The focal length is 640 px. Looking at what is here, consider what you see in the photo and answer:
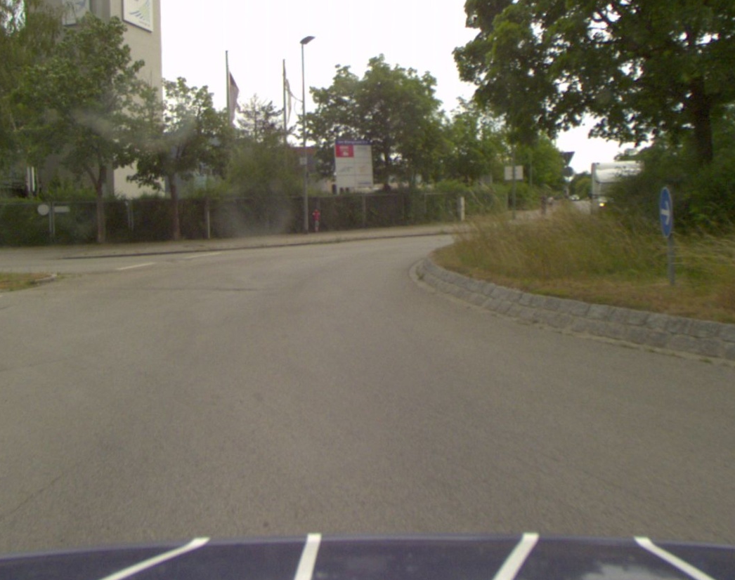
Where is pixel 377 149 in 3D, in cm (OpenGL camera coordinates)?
(38, 793, -3535)

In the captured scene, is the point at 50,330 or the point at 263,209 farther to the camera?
the point at 263,209

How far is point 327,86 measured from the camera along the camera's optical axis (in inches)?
1272

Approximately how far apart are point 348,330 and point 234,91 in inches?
1007

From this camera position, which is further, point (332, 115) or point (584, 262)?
point (332, 115)

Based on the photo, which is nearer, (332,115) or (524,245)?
(524,245)

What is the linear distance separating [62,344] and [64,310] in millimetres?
2809

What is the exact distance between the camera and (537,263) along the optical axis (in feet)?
29.8

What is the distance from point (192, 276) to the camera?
14.5 metres

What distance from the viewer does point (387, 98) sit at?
3094cm

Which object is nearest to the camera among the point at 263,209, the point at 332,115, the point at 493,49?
the point at 493,49

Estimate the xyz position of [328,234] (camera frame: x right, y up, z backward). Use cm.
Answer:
(-158, 211, -2374)

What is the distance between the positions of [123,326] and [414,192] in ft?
85.5

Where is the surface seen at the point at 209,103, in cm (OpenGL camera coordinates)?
(-611, 708, -2322)

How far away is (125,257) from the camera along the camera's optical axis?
20331 millimetres

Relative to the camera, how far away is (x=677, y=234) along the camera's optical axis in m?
8.80

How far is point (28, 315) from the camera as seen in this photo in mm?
9817

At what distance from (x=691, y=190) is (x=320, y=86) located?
24822 mm

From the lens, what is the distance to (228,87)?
27.1 metres

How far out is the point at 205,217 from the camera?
24928 millimetres

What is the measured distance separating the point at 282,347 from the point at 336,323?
1.40m

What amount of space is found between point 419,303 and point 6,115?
30112mm

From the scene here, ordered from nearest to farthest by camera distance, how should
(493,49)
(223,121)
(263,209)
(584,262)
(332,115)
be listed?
(584,262) < (493,49) < (223,121) < (263,209) < (332,115)
